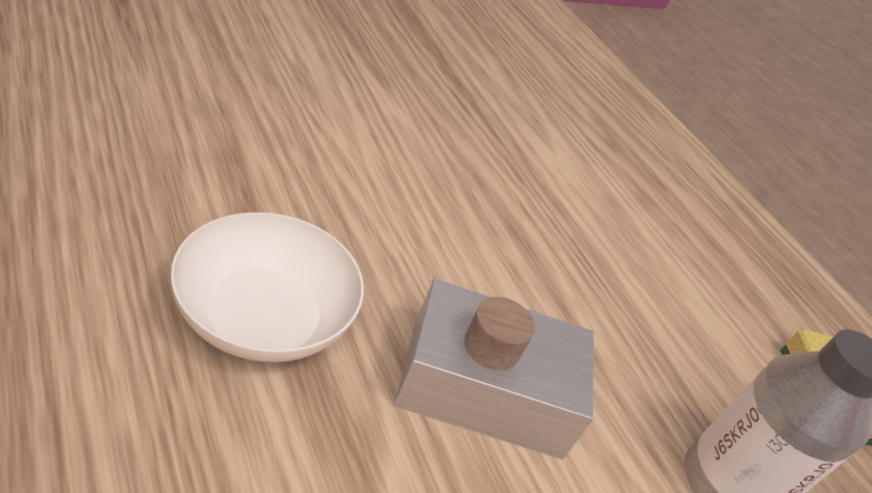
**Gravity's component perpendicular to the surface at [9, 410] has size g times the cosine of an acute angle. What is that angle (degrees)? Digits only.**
0

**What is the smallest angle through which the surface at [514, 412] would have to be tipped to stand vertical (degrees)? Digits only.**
0

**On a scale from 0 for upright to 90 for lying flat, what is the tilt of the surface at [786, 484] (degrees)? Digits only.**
0

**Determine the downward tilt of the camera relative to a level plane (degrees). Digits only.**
41

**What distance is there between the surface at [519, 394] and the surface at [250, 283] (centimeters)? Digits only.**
16.2

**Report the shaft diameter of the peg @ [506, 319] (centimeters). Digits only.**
3.1

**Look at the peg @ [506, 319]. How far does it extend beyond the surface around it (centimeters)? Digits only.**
2.2

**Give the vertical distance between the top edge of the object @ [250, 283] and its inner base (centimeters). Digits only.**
2.7

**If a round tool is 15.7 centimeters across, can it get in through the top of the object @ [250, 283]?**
no

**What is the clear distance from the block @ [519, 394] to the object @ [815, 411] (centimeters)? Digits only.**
7.2

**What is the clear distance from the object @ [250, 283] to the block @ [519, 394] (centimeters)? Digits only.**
3.3

